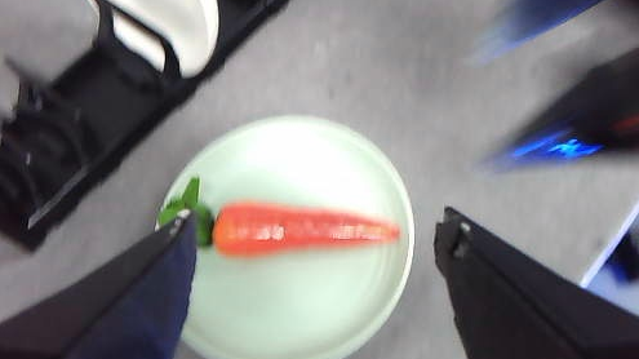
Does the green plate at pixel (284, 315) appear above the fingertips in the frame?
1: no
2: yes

1

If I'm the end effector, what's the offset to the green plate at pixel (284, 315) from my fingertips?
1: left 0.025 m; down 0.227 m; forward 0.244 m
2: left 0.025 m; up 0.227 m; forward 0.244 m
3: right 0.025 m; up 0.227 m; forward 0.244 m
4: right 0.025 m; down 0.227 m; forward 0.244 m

1

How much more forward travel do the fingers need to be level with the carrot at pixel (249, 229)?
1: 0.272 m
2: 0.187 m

1

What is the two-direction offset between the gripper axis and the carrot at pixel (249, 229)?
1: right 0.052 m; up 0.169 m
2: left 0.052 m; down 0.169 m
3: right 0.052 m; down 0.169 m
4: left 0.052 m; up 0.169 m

2

